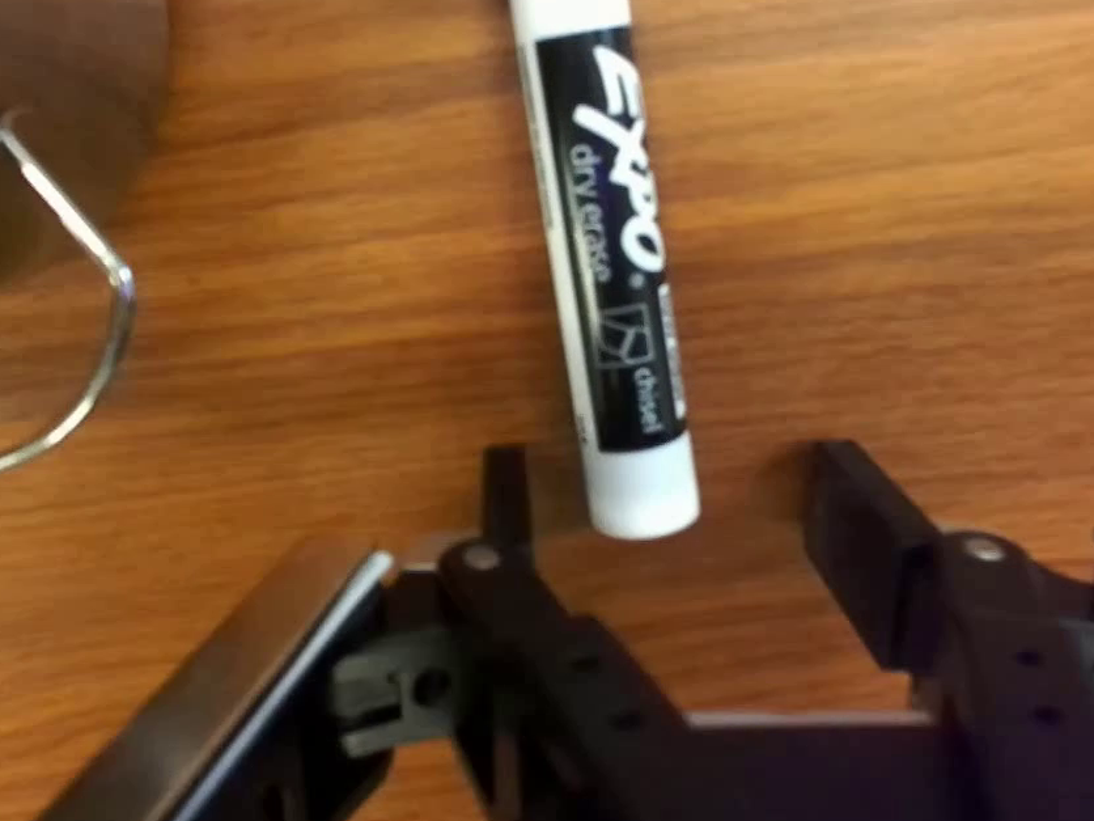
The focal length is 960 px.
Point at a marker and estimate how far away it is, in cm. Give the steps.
Location: (613, 248)
Endpoints: (545, 234), (659, 218)
Span in the image = √((659 − 545)² + (234 − 218)²) = 115 px
Real span ≈ 1.8 cm
Distance from the camera = focal length × real span ÷ span in the image = 960 × 1.8 ÷ 115 = 15.0 cm
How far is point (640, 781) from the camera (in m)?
0.078
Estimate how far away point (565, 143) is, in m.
0.149
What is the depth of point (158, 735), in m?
0.091
